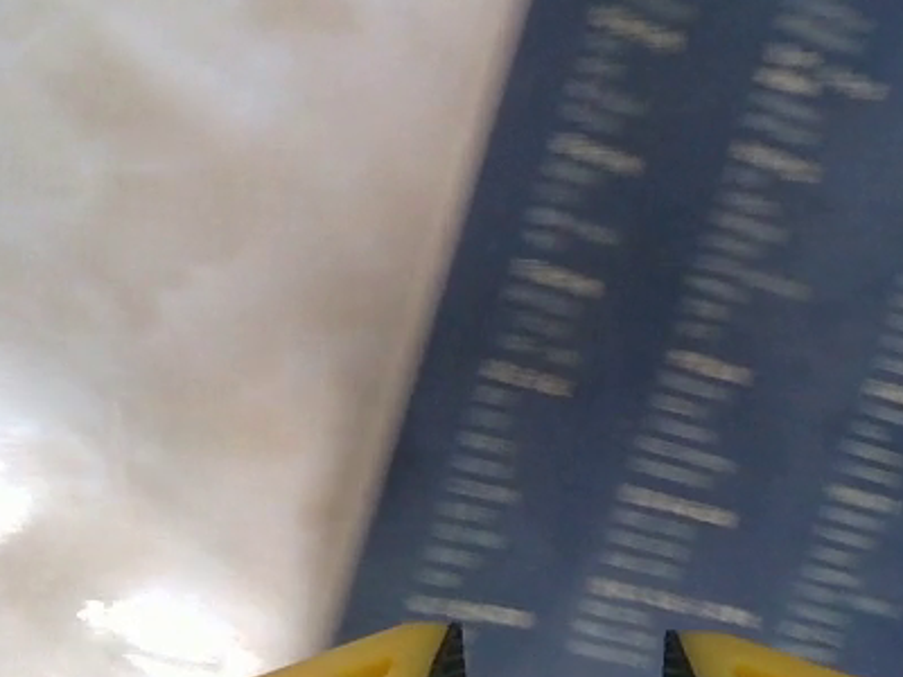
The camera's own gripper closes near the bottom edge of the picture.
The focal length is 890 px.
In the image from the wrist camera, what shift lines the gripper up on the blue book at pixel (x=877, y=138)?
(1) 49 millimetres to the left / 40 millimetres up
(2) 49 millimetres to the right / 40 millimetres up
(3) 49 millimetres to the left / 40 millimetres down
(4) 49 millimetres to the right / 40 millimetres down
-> 2
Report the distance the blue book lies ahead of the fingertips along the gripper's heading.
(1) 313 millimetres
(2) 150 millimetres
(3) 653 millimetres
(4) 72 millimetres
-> 4
